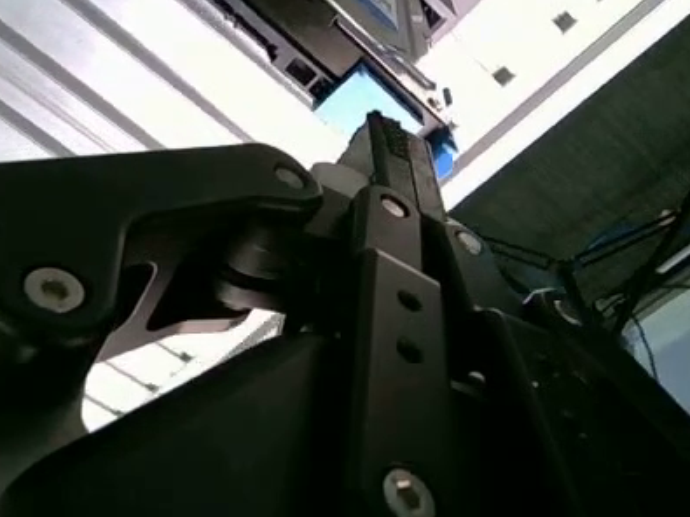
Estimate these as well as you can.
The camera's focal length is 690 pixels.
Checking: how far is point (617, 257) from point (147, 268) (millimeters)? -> 1406 mm
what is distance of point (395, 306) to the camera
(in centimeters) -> 9.2 cm
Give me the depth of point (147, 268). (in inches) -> 3.9 in
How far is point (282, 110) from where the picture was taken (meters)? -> 0.368 m
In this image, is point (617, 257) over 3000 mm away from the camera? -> no
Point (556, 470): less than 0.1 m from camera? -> yes
